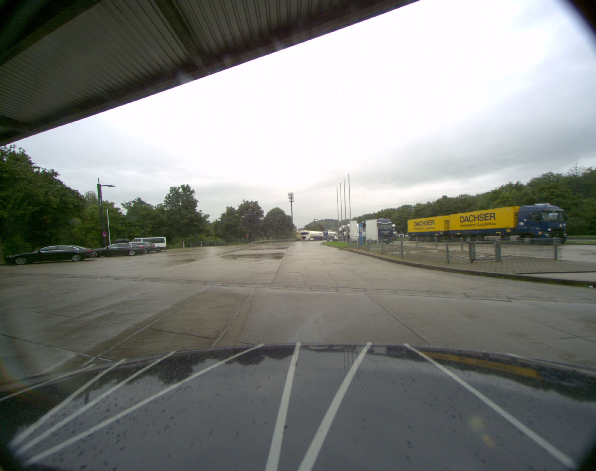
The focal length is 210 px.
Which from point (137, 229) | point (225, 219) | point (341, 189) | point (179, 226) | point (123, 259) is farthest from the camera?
point (225, 219)

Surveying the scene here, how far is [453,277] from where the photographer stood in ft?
24.6

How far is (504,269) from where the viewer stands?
783 centimetres

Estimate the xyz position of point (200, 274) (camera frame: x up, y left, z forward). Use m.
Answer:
(-1.68, 4.55, 9.67)

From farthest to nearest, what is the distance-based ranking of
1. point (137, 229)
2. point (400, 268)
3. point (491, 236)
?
point (137, 229)
point (491, 236)
point (400, 268)

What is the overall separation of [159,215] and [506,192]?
65.2 m

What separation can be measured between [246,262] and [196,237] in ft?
131

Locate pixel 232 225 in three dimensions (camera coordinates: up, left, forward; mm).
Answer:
(3039, 17188, 53957)

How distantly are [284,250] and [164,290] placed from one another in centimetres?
1693

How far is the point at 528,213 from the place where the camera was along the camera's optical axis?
20.5 metres

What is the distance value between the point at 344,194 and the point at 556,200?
33.7 meters

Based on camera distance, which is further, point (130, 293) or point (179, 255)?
point (179, 255)

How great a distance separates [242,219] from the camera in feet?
190

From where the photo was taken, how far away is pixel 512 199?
3668cm

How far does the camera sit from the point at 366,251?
54.3 ft

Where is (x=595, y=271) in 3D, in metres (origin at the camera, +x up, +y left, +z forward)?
(-1.12, -9.94, 7.01)

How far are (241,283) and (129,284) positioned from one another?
4.58 metres

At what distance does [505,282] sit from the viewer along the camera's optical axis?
6.45m

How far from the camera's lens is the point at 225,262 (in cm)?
1416

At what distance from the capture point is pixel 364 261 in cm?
1266

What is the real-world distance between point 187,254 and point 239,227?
31950 mm

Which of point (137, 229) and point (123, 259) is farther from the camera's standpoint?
point (137, 229)
